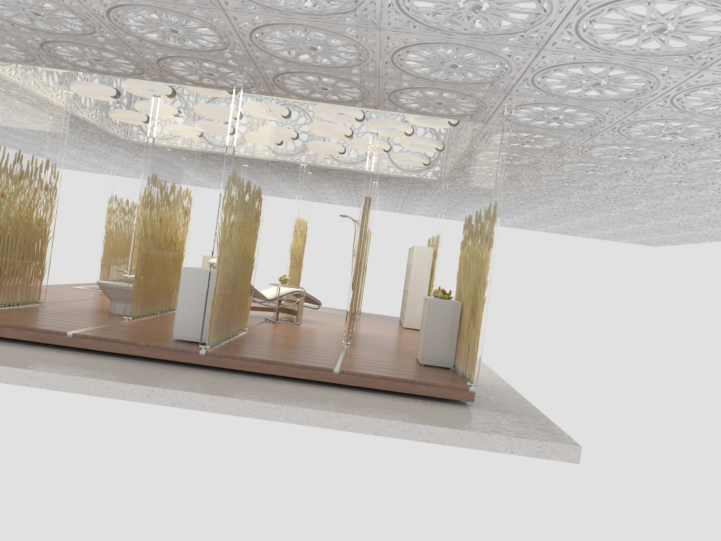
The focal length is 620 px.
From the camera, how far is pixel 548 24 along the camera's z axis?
4328mm

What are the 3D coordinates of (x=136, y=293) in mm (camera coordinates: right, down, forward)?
(-2575, 264, 7193)

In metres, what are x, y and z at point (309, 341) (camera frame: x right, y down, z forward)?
(-0.61, 0.85, 7.41)

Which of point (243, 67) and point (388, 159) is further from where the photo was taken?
point (388, 159)

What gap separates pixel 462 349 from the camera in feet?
20.5

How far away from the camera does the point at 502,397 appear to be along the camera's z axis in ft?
20.9

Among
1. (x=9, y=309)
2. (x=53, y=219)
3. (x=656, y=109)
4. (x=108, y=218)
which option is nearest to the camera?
(x=656, y=109)

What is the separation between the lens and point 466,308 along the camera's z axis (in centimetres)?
638

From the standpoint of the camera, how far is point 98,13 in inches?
208

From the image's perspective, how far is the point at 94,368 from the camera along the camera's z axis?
5.19 m

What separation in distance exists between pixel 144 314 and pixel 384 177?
6.26m

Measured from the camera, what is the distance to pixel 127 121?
37.0 feet

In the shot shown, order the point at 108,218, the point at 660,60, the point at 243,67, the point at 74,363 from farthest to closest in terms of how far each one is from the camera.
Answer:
the point at 108,218 > the point at 243,67 > the point at 74,363 > the point at 660,60

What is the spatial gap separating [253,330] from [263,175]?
1931mm

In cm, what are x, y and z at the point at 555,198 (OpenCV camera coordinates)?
(381, -141, 1218)

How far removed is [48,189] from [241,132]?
115 inches

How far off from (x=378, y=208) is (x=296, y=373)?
13.3 meters

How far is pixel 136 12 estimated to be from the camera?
5.14m

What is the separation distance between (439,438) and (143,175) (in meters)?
4.54

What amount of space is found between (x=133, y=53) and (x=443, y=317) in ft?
13.8

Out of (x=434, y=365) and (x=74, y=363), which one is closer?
(x=74, y=363)

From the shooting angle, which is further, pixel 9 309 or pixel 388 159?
pixel 388 159

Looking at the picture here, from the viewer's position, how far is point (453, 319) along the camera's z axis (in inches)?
263
